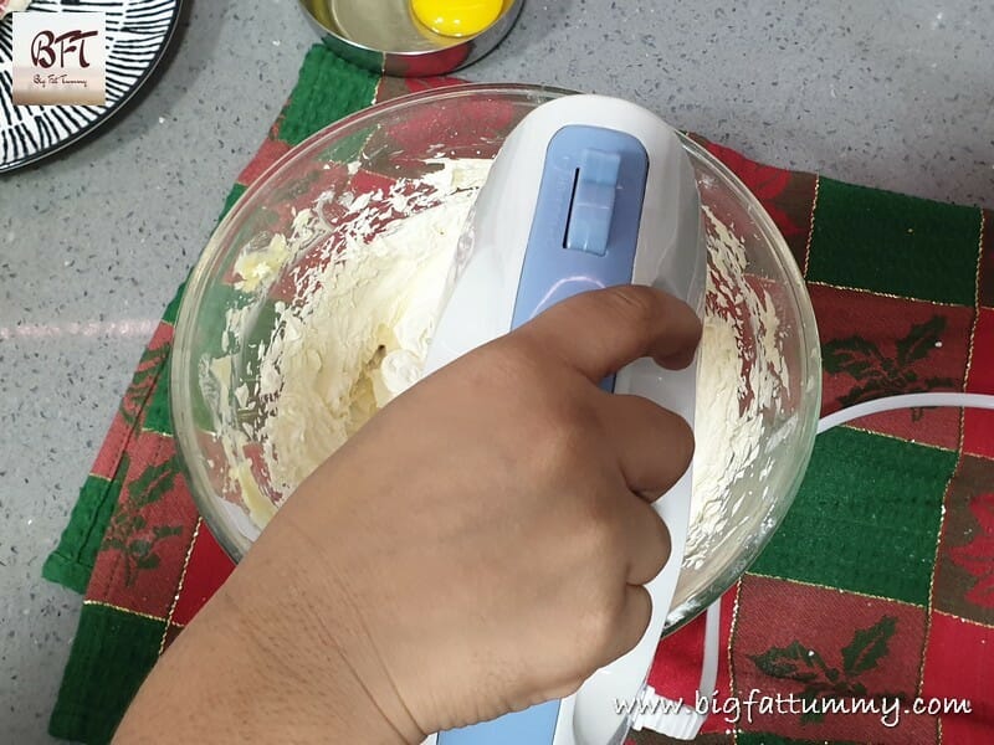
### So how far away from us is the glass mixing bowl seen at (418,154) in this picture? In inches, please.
20.2 inches

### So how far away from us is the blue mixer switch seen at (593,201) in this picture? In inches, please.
15.6 inches

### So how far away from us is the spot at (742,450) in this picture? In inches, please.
19.5 inches

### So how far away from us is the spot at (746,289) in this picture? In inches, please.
19.8 inches

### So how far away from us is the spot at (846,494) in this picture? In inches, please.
20.8 inches

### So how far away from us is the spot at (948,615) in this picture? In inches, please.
20.3 inches

